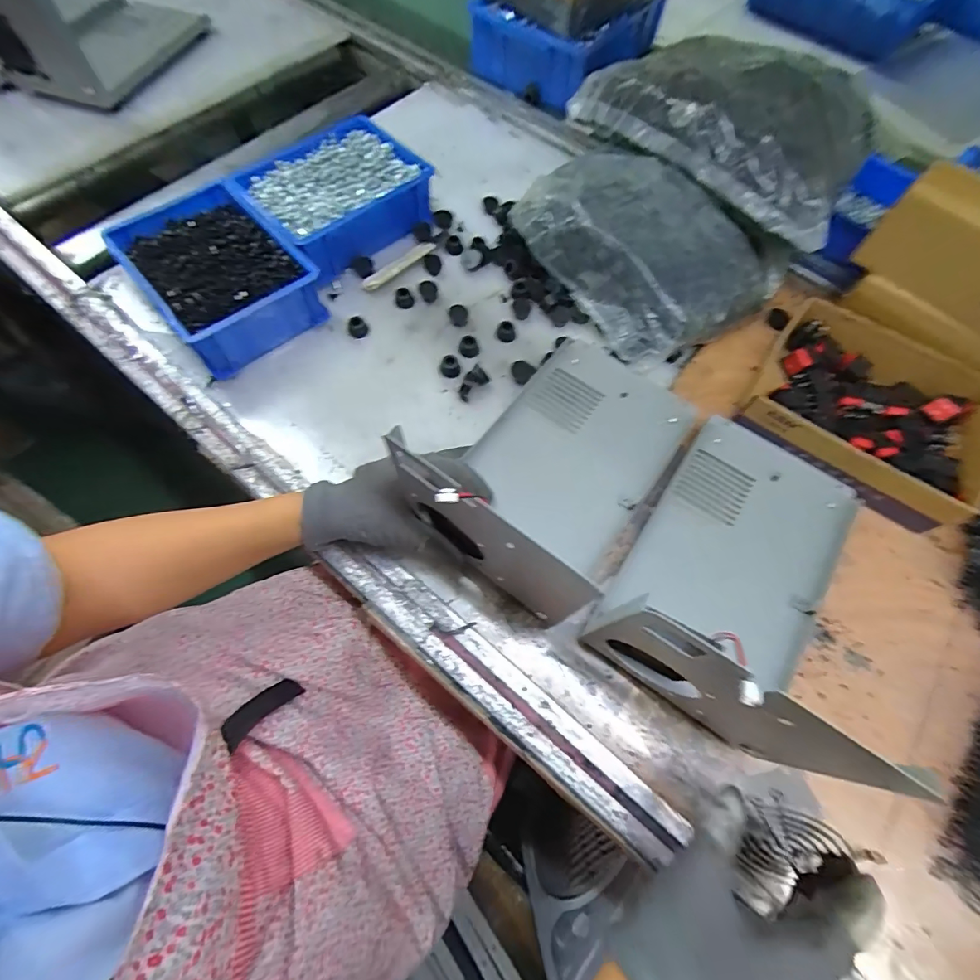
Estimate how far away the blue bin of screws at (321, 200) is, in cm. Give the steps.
Edge pixels: (294, 245), (427, 162)
True span ≈ 19.1 cm
Apparent span = √((427 - 294)² + (245 - 162)²) = 157 px
Focal length ≈ 460 px
Distance = focal length × true span / apparent span = 460 × 19.1 / 157 = 56.0 cm
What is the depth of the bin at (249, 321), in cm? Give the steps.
Edge pixels: (168, 204), (281, 345)
True span ≈ 19.9 cm
Apparent span = √((281 - 168)² + (345 - 204)²) = 181 px
Distance = focal length × true span / apparent span = 460 × 19.9 / 181 = 50.6 cm
